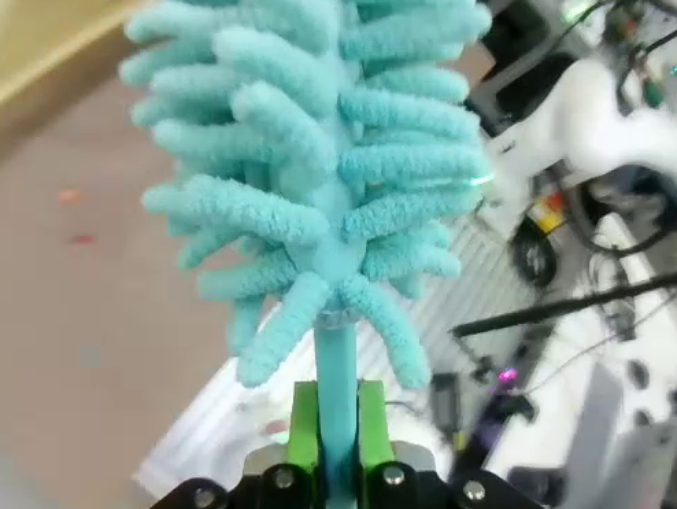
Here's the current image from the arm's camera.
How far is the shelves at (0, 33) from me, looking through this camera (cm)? approx. 44.0 cm
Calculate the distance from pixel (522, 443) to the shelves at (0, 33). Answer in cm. approx. 109.3 cm
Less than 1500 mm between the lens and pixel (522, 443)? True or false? true
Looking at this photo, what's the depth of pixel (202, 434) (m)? approx. 0.732 m
